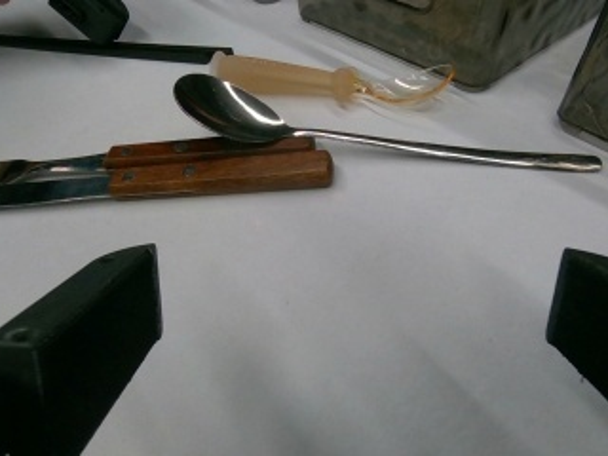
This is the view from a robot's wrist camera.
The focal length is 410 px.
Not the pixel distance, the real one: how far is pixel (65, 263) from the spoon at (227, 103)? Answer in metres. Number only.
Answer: 0.093
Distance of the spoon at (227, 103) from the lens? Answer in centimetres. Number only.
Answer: 17.9
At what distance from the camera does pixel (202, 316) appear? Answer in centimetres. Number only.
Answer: 14.4
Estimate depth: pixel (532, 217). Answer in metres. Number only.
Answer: 0.155
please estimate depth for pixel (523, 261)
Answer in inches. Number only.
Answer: 5.7
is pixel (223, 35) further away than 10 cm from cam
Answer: yes
